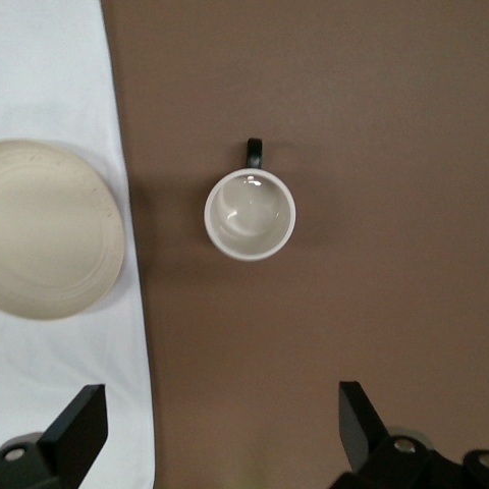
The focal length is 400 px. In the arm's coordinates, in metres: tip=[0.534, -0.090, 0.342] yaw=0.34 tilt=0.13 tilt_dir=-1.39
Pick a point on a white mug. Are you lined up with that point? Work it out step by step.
White mug: at (250, 215)
Going straight down, the gripper lands at: (243, 225)
Offset right in the picture ≈ 0.009 m
Offset up in the picture ≈ 0.014 m
Picture right, in the arm's axes = (cos(yaw), sin(yaw)) = (cos(0.34), sin(0.34)) = (0.943, 0.333)
Picture up, in the arm's axes = (-sin(yaw), cos(yaw)) = (-0.333, 0.943)
Move = offset right × picture right + offset up × picture up = 0.009 × (0.943, 0.333) + 0.014 × (-0.333, 0.943) = (0.004, 0.016) m
New position = tip + move = (0.534, -0.090) + (0.004, 0.016) = (0.538, -0.074) m
Length of the move = √(0.004² + 0.016²) = 0.016 m
Lined up (within 0.02 m)? 0.016 < 0.02, so yes
